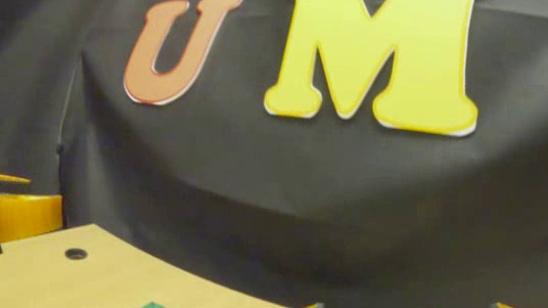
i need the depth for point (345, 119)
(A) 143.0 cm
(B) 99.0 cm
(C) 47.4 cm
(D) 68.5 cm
C
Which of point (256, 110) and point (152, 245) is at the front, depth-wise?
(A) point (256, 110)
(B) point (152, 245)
A
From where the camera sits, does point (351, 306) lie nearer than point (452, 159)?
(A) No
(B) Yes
A
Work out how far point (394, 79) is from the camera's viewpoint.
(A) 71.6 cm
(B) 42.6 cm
B
